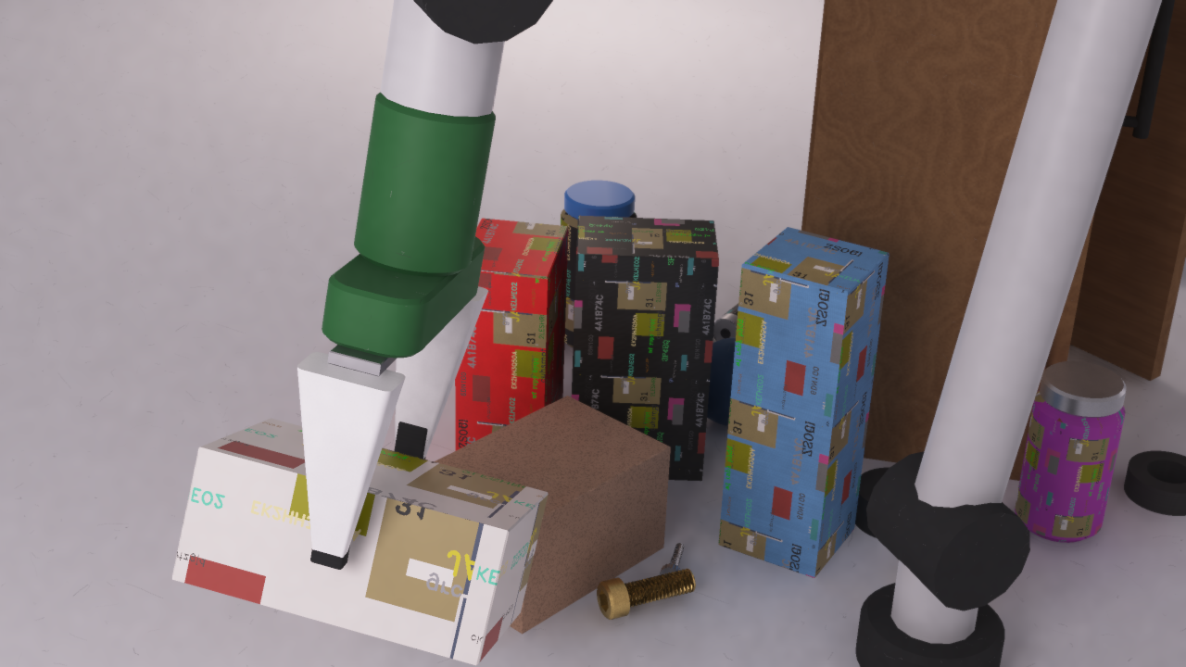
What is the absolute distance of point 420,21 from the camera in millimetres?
754

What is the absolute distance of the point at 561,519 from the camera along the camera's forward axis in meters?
1.084

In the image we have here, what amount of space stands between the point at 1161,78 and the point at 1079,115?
0.462 m

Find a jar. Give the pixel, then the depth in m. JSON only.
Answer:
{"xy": [1071, 451], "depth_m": 1.169}

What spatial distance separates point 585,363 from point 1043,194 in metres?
0.390

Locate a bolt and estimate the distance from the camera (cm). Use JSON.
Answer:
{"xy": [641, 592], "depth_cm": 111.1}

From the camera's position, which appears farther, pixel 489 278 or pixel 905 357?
pixel 905 357

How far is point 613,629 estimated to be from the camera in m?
1.104

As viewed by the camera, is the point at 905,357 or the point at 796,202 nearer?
the point at 905,357

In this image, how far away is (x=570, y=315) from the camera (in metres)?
1.414

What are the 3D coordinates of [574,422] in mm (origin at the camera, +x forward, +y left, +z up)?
(1169, 13, -60)

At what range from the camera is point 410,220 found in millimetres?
780

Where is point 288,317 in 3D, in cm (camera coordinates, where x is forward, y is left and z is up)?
(146.4, 25.5, 1.4)

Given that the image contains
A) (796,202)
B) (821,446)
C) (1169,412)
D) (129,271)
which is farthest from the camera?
(796,202)

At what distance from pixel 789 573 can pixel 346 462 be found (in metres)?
0.472

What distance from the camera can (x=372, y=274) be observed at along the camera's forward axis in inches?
30.82

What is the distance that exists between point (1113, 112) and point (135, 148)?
1140mm

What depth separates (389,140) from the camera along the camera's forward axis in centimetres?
77.4

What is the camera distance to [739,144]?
6.066ft
